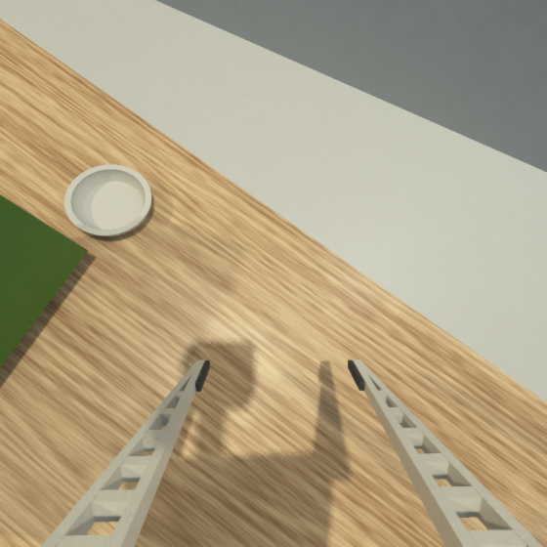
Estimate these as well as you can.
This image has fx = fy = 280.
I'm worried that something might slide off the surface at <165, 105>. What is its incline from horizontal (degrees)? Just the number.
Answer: 0
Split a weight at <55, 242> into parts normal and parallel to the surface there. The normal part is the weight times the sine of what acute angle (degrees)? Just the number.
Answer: 25
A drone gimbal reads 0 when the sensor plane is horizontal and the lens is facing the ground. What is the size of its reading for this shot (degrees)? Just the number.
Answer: 19
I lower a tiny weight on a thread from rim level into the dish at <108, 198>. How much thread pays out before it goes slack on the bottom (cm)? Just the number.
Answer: 0.8
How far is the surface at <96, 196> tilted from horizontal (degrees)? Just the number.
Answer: 0
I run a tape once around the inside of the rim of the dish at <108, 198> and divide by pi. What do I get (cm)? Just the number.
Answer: 4.3
